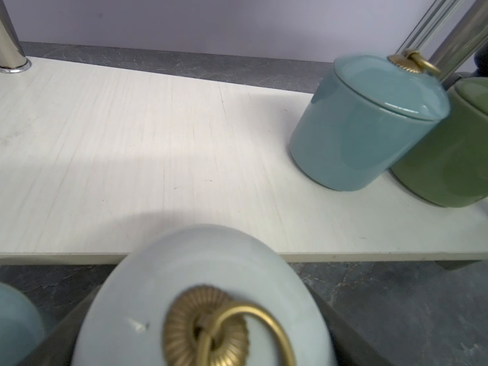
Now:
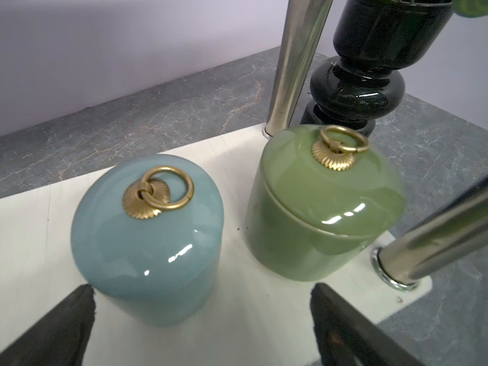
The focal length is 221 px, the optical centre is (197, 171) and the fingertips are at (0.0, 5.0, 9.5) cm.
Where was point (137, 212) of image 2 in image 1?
[401, 67]
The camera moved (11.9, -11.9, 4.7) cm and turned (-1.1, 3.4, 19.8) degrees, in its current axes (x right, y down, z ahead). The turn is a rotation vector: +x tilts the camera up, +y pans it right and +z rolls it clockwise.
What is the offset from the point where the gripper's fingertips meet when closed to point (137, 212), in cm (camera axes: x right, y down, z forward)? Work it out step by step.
Match in image 1: (401, 67)
Lens distortion: small
Without the rotation = (401, 67) rotated by (1.1, -3.4, -19.8) degrees = (335, 8)
Disparity in y = 8 - 212 = -204 px
Pixels from centre = 8 - 171 = -163 px
Depth = (focal length · move down - pixels from centre · move ahead) / disparity = (221 · (-11.9) - (-163) · 4.7) / (-204) = (-2629.9 - (-766.1)) / (-204) = -1863.8 / (-204) = 9.1 cm
Right of the camera = (x - centre x) · depth / focal length = (137 - 197) · 9.1 / 221 = -2.5 cm
Down from the camera = (y - centre y) · depth / focal length = (212 - 171) · 9.1 / 221 = 1.7 cm
Offset = (right, down, depth) - fingertips = (-2.5, 1.7, 9.1) - (0.0, 5.0, 9.5) = (-2.5, -3.3, -0.4) cm
Between the fingers? no
